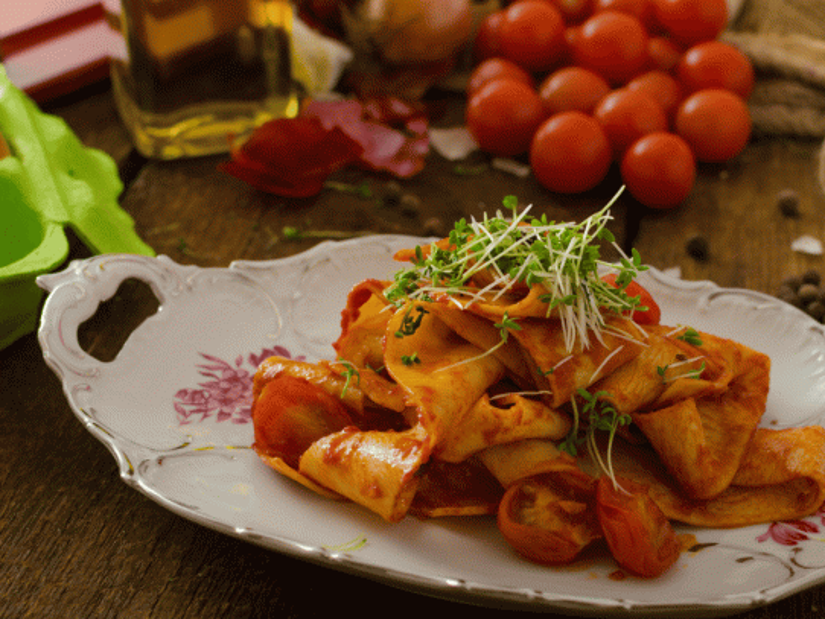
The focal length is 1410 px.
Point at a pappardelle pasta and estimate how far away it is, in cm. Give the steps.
Position in the image: (536, 402)
Opposite edges: (267, 361), (824, 452)
Span in pixels = sqrt((824 - 267)^2 + (452 - 361)^2) = 564 px
Real span: about 16.9 cm
Depth = focal length * real span / span in pixels = 1410 * 16.9 / 564 = 42.2 cm
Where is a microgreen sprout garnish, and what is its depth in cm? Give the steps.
Position in the image: (528, 262)
Opposite edges: (401, 271), (644, 268)
Span in pixels = sqrt((644 - 401)^2 + (271 - 268)^2) = 243 px
Real span: about 7.4 cm
Depth = focal length * real span / span in pixels = 1410 * 7.4 / 243 = 42.9 cm
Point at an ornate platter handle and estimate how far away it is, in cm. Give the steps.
Position in the image: (87, 300)
Opposite edges: (41, 346), (163, 256)
Span in pixels = sqrt((163 - 41)^2 + (346 - 256)^2) = 152 px
Real span: about 4.8 cm
Depth = focal length * real span / span in pixels = 1410 * 4.8 / 152 = 44.5 cm
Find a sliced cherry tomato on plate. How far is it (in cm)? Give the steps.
Position in the image: (550, 516)
Opposite edges: (498, 528), (594, 505)
Span in pixels = sqrt((594 - 498)^2 + (528 - 505)^2) = 99 px
Real span: about 2.8 cm
Depth = focal length * real span / span in pixels = 1410 * 2.8 / 99 = 39.9 cm
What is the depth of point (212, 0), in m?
0.626
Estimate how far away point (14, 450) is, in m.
0.463
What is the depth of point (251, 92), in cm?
66.4
